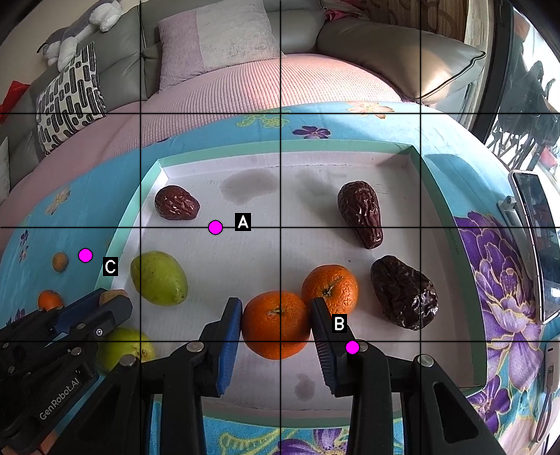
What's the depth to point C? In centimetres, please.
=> About 20.4 centimetres
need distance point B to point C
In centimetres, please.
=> About 30.0 centimetres
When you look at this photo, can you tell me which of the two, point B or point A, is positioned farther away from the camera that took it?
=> Point A
